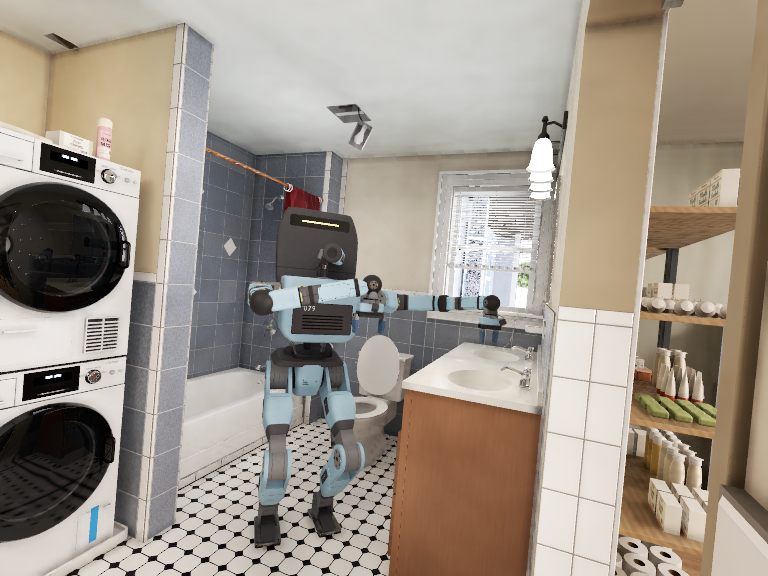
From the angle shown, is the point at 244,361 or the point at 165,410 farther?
the point at 244,361

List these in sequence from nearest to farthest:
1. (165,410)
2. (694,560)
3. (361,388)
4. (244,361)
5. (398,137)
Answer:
(165,410) → (694,560) → (398,137) → (361,388) → (244,361)

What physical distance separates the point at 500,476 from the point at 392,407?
162.6 centimetres

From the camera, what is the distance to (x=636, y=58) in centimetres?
98.3

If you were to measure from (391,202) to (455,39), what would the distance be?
1732mm

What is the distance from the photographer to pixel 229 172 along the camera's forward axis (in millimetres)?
3424

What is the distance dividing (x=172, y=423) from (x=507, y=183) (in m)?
2.747

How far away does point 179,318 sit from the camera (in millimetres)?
1893

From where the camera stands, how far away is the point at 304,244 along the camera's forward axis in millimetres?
1980

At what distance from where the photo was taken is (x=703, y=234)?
1554mm

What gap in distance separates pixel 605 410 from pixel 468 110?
2.013 m

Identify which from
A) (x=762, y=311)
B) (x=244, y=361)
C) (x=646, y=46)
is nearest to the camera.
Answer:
(x=762, y=311)

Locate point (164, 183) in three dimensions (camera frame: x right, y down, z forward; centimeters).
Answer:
(-103.3, -49.2, 181.2)

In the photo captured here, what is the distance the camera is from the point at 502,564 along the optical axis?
5.066 feet

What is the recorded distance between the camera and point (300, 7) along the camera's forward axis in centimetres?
161.6

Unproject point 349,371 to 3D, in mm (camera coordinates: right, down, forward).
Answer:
(-316, 764, 3522)

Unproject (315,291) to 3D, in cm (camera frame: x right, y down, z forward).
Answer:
(-24.7, 1.3, 138.6)

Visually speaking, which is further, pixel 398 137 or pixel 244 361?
pixel 244 361

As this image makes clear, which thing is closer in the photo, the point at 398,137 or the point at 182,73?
the point at 182,73

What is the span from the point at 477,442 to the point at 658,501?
0.634 m

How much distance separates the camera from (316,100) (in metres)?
2.456

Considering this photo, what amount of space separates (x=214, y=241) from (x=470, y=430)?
8.886 ft

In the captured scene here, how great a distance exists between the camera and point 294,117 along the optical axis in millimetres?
2752
